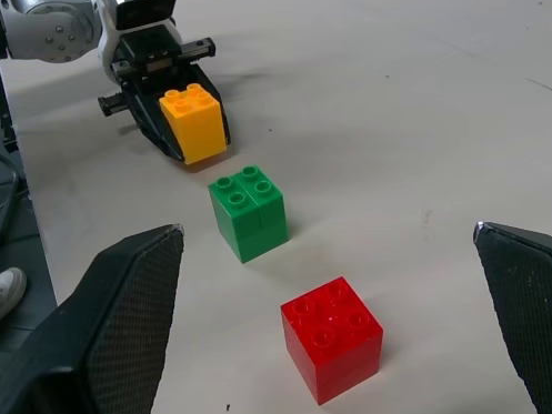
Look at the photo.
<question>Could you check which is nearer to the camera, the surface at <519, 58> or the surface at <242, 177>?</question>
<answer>the surface at <242, 177></answer>
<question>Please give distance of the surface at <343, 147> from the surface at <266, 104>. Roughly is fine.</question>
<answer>3 inches</answer>
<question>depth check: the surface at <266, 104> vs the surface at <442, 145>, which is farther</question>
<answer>the surface at <266, 104></answer>
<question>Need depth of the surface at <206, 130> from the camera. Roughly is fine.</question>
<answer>11 inches</answer>
